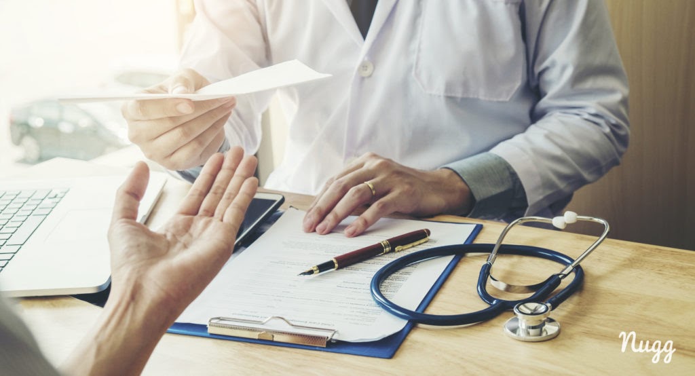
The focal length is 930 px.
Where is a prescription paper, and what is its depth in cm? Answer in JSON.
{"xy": [326, 290], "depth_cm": 94.6}
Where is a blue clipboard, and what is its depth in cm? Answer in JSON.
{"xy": [342, 347], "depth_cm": 85.2}
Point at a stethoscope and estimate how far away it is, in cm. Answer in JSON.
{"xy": [525, 307], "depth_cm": 86.3}
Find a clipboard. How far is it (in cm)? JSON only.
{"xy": [303, 332], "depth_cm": 86.2}
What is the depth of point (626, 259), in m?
0.984
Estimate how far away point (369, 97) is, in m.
1.396
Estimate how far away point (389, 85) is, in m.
1.372
